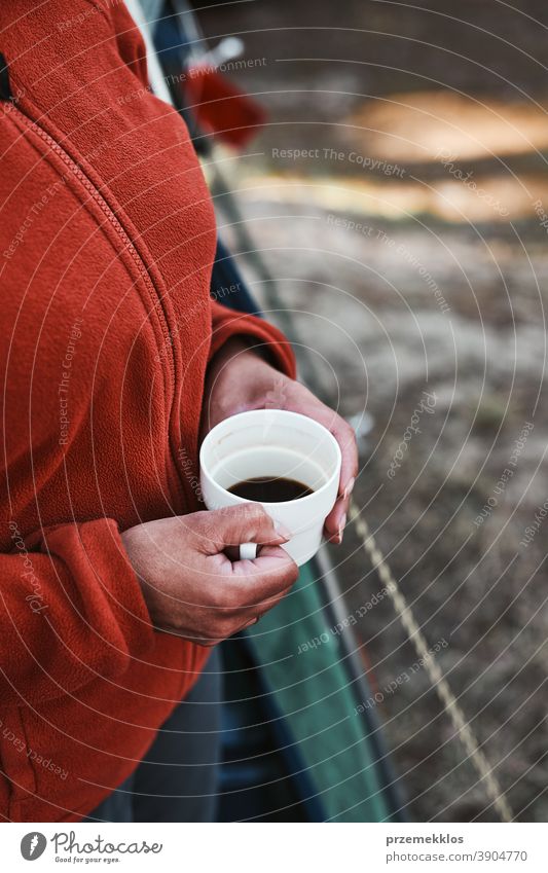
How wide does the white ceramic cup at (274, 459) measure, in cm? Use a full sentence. The white ceramic cup at (274, 459) is approximately 8.2 cm in width.
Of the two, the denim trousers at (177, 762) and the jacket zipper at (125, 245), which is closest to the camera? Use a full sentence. Comparing how far the denim trousers at (177, 762) and the jacket zipper at (125, 245) are from the camera, the nearer is the jacket zipper.
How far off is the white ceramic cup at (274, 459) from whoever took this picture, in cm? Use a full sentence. Looking through the camera, the white ceramic cup at (274, 459) is about 71.0 cm away.
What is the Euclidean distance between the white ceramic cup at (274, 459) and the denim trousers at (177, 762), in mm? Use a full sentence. The Euclidean distance from the white ceramic cup at (274, 459) to the denim trousers at (177, 762) measures 273 mm.
